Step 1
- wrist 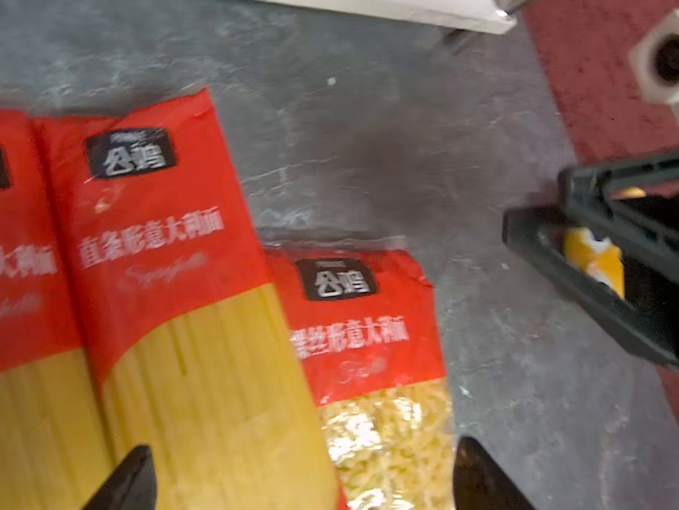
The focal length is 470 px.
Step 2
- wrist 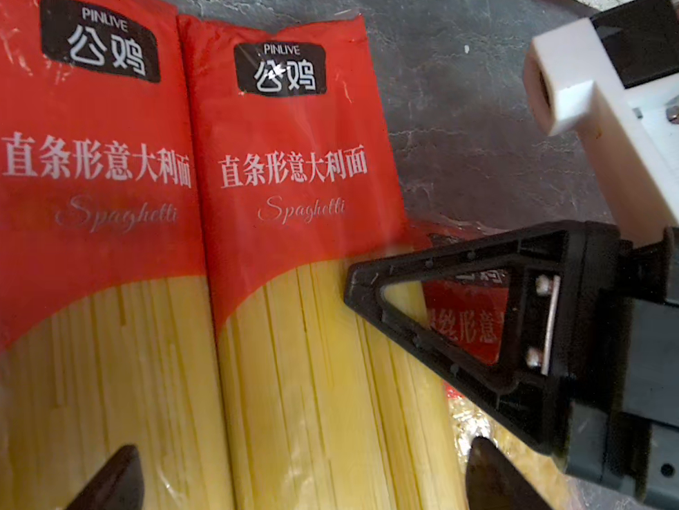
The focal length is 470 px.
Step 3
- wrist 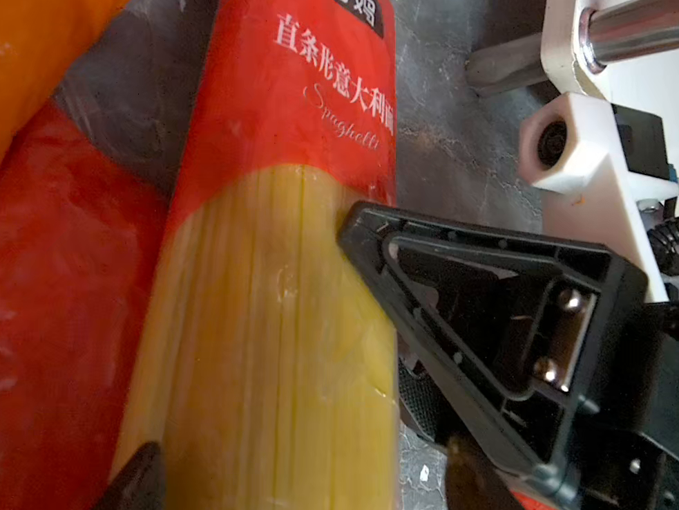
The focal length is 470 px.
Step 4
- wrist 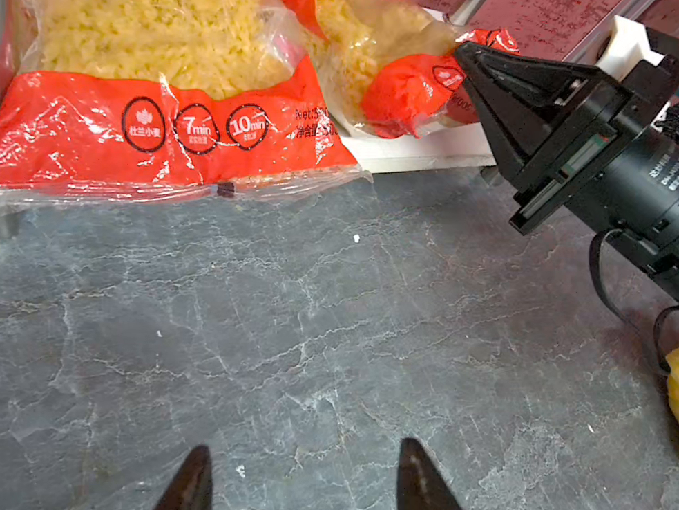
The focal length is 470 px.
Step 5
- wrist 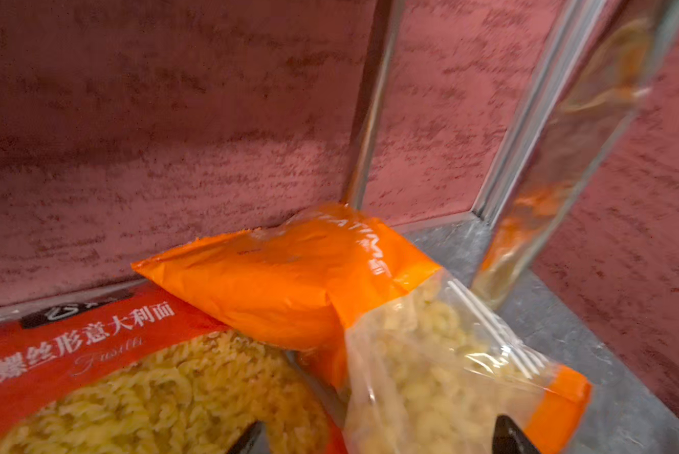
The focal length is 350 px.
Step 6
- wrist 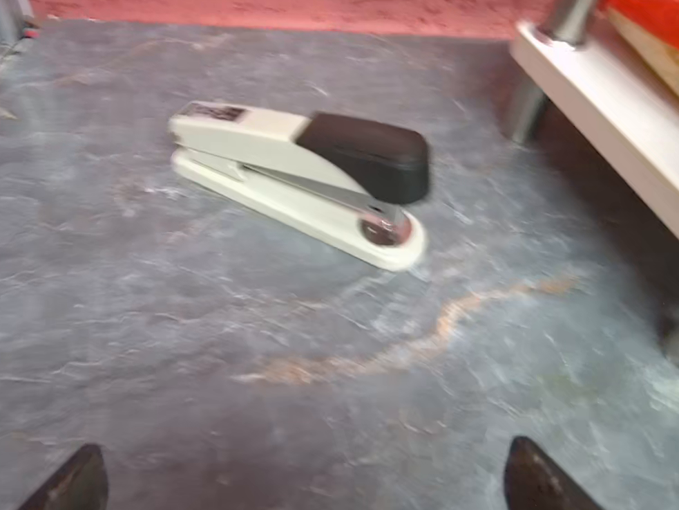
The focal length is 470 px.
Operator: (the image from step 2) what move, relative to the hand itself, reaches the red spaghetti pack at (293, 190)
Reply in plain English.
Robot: Relative to the jaws and in their own frame, the red spaghetti pack at (293, 190) is 0.3 cm to the left, 0.9 cm up and 10.4 cm forward.
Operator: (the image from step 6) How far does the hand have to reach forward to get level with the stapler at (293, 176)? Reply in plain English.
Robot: The approach depth from the fingertips to the stapler at (293, 176) is about 15.7 cm.
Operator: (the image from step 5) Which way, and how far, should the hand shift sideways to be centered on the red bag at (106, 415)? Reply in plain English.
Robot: Relative to the jaws, the side-to-side position of the red bag at (106, 415) is 12.6 cm to the left.
